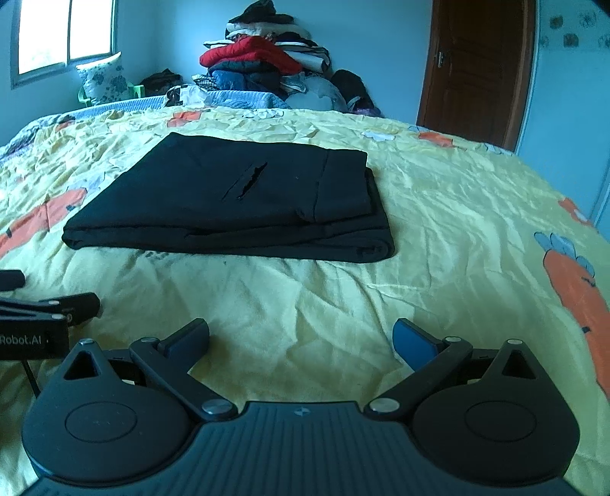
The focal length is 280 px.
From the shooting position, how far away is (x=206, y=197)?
0.716 feet

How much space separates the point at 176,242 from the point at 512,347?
20.0 cm

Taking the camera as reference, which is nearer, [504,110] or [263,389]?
[263,389]

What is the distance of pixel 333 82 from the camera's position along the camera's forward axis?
1866mm

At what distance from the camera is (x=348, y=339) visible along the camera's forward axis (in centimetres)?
14.6

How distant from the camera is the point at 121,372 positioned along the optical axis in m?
0.072

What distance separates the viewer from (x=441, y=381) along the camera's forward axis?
2.61 inches

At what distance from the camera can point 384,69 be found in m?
1.828

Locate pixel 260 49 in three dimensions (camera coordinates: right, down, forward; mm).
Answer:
(-258, -1269, 1391)

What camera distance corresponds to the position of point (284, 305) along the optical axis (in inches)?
6.40

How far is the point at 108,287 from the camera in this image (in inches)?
6.34

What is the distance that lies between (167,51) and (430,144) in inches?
111.70

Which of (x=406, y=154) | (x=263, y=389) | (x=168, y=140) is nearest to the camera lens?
(x=263, y=389)

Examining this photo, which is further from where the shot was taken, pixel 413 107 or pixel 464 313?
pixel 413 107

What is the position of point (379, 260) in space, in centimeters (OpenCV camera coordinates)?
(5.5, 0.2, 19.9)

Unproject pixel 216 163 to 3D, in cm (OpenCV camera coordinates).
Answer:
(-9.1, -10.0, 28.2)

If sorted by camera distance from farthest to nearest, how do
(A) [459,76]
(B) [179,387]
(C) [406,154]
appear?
1. (A) [459,76]
2. (C) [406,154]
3. (B) [179,387]

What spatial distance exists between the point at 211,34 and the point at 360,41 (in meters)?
1.305

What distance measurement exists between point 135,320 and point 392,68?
2398mm

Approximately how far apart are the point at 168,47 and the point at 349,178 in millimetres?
2950

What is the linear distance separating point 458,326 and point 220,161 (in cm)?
26.7

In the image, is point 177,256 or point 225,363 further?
point 177,256

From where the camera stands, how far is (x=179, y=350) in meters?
0.095
